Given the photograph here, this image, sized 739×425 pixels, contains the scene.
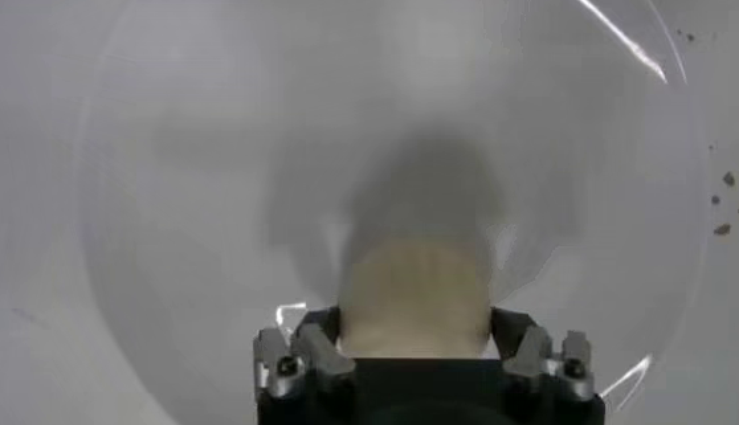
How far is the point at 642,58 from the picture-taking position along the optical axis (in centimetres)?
22.2

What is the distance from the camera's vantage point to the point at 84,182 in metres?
0.223

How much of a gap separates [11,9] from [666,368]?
415mm

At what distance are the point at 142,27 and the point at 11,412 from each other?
0.716 ft

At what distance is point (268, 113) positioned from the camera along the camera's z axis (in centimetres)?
23.6

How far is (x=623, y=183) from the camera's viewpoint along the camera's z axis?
0.234m

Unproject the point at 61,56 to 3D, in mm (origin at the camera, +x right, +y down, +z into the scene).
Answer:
(-165, -84, 242)

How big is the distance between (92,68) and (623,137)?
29.2cm

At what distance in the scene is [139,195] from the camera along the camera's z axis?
233mm

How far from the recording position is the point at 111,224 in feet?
0.754

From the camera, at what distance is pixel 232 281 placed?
24.0cm

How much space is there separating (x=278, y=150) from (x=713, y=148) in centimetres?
24.8

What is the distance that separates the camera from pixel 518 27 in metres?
0.227

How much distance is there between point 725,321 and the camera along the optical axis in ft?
0.790

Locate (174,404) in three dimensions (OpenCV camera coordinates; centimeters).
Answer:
(-10.4, 10.3, 23.6)

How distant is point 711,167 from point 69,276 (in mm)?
367

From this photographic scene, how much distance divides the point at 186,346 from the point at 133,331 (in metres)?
0.027

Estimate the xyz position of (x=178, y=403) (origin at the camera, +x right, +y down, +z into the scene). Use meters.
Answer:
(-0.102, 0.102, 0.236)
